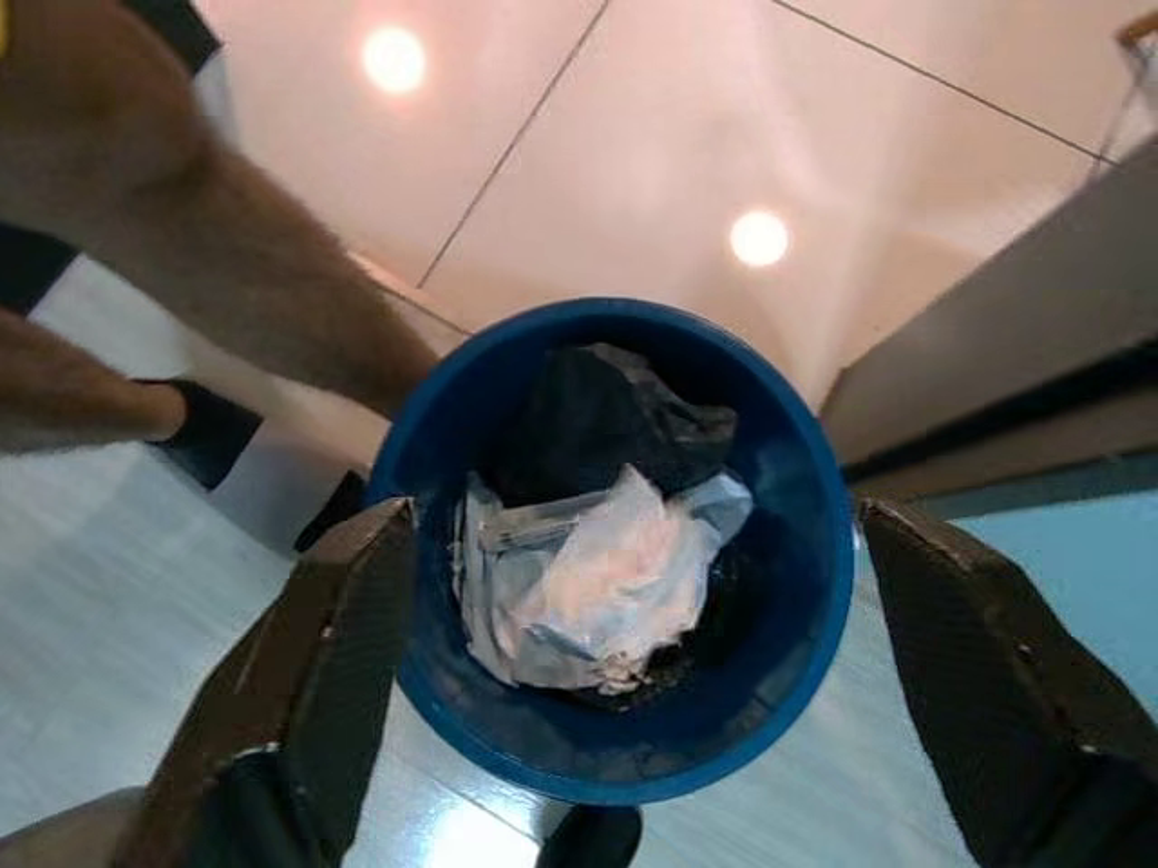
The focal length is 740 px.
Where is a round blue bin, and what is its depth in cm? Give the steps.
Position in the image: (561, 749)
Edge pixels: (576, 300), (657, 800)
Span in pixels = sqrt((657 - 576)^2 + (800 - 300)^2) = 507 px
Real span: about 30.2 cm
Distance from the camera = focal length * real span / span in pixels = 740 * 30.2 / 507 = 44.1 cm
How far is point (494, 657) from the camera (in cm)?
51.7
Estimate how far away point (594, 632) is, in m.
0.509
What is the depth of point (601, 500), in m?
0.537
